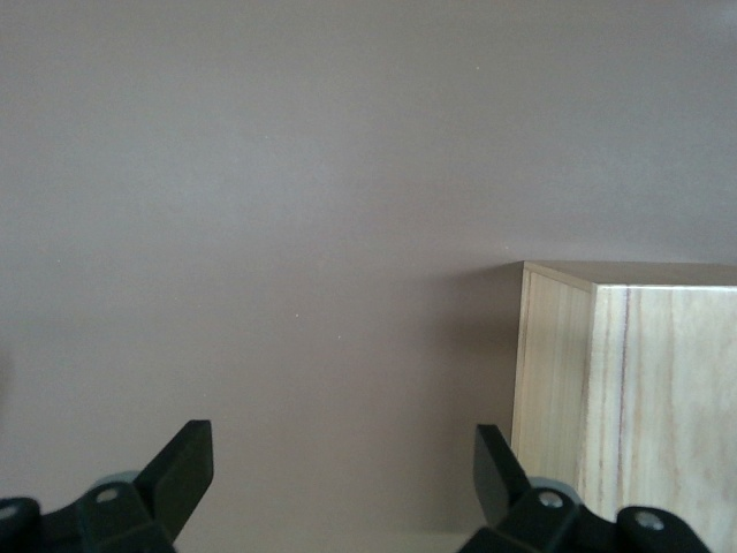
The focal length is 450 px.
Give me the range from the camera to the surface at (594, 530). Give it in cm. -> 10.1 cm.
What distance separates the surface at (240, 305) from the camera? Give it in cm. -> 62.8 cm.
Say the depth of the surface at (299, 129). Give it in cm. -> 59.3 cm.
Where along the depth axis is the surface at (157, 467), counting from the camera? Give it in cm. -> 12.2 cm.
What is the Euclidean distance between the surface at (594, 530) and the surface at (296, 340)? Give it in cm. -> 55.5 cm.
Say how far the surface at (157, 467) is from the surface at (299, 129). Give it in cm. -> 53.6 cm.
